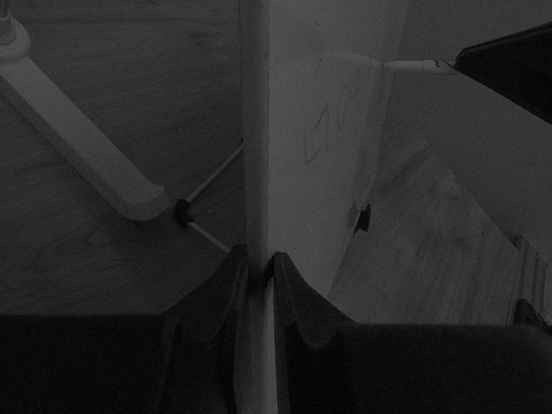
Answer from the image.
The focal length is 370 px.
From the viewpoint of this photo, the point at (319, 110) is 14.7 cm away.
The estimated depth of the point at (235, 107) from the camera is 43.3 cm.
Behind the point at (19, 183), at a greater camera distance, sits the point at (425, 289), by 21.2 cm.
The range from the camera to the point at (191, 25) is 46.8 cm.
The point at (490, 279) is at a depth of 57.6 cm.
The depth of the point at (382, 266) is 43.6 cm.
